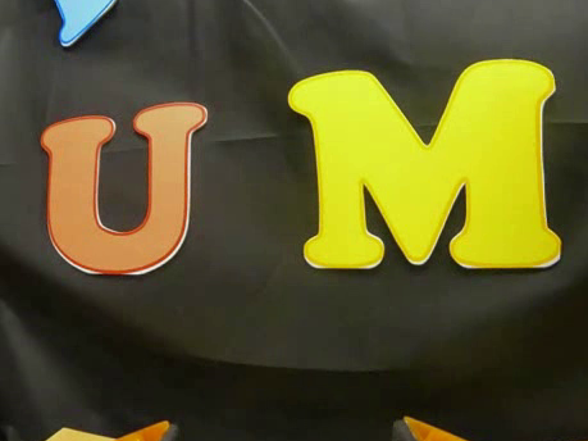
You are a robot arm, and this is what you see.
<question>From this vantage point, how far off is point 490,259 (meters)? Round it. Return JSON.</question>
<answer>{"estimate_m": 0.47}</answer>
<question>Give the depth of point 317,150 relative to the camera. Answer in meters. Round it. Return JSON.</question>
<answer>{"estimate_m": 0.51}</answer>
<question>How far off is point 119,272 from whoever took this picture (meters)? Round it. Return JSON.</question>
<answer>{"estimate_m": 0.57}</answer>
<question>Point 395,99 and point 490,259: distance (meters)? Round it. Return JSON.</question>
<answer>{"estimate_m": 0.25}</answer>
